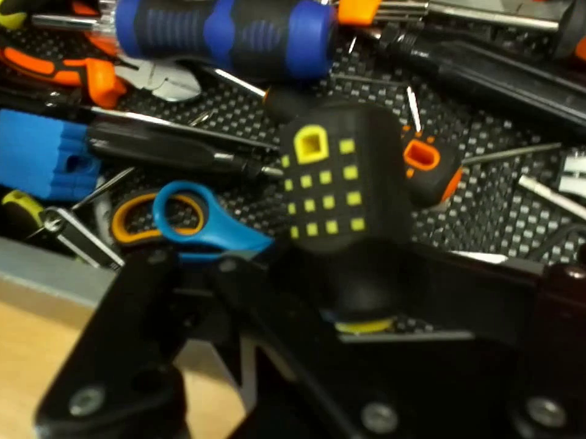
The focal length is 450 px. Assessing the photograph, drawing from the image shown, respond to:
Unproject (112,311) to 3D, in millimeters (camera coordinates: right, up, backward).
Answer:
(-40, -20, -97)

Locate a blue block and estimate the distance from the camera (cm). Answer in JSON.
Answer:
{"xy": [42, 156], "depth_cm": 27.3}

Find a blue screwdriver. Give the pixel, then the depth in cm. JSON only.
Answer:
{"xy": [224, 34], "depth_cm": 22.2}

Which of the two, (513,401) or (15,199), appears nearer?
(513,401)

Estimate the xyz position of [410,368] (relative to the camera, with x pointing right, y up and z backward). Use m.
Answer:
(0.022, -0.028, -0.084)

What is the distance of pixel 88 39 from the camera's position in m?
0.287

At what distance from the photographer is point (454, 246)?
0.233 metres

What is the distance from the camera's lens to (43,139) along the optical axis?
272mm

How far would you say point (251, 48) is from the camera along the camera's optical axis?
220mm

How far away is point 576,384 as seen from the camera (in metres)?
0.072

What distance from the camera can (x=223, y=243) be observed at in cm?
25.1

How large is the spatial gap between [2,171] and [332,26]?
226 millimetres

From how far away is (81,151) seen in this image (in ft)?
0.912

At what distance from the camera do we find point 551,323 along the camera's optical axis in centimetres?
8.8

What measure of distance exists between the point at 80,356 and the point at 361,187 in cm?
9.0

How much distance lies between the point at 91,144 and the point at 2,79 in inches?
4.30

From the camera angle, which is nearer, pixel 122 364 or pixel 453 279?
pixel 122 364

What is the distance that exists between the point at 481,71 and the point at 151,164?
0.182m

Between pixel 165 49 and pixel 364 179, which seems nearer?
pixel 364 179
